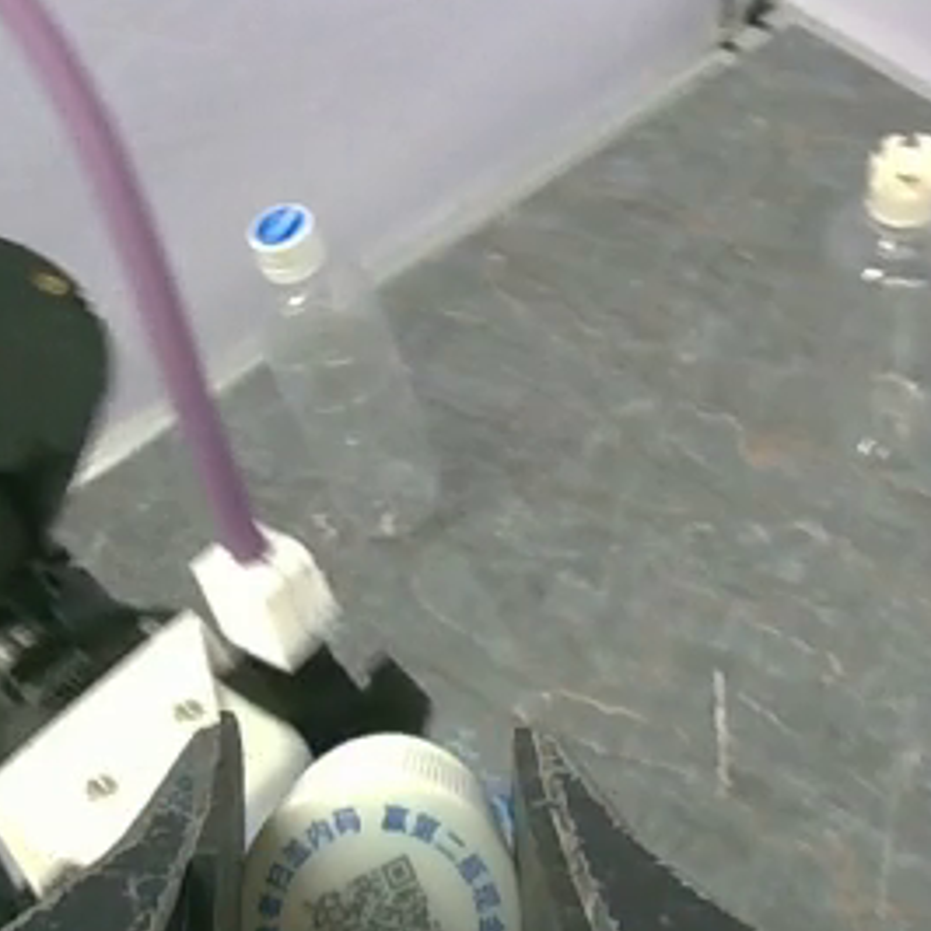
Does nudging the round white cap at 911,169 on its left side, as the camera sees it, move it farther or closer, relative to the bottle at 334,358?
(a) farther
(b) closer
a
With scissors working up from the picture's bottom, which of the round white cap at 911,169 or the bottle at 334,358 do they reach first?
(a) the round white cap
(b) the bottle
b
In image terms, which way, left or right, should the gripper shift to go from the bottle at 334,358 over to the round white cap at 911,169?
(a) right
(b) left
a
